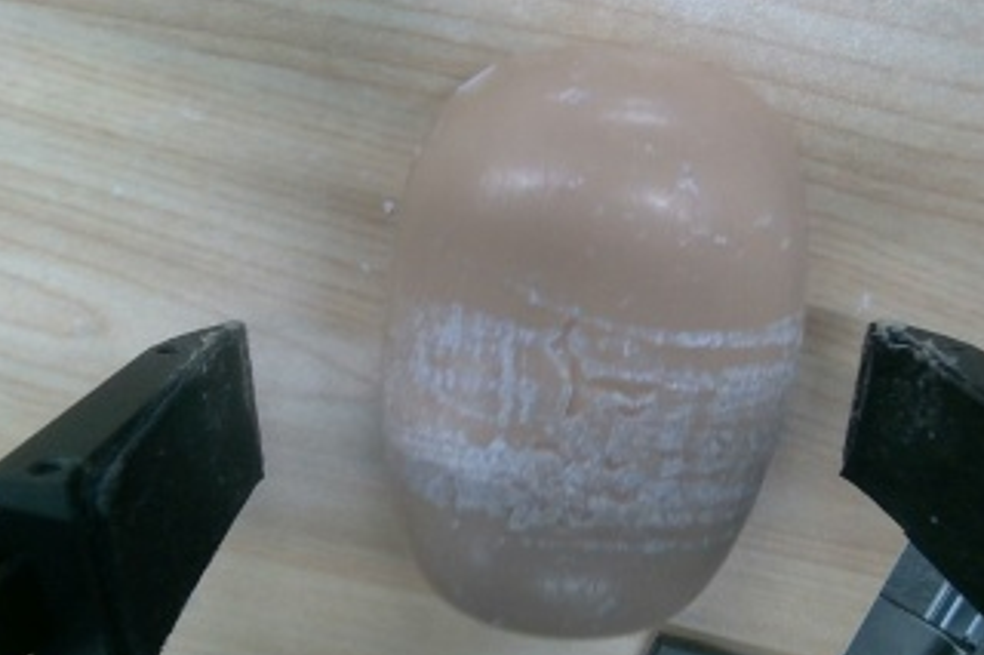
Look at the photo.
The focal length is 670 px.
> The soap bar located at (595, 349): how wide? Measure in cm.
Approx. 5.1 centimetres.
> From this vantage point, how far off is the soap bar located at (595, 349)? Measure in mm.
Approx. 79 millimetres.
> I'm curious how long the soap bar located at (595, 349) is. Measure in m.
Approx. 0.075 metres.
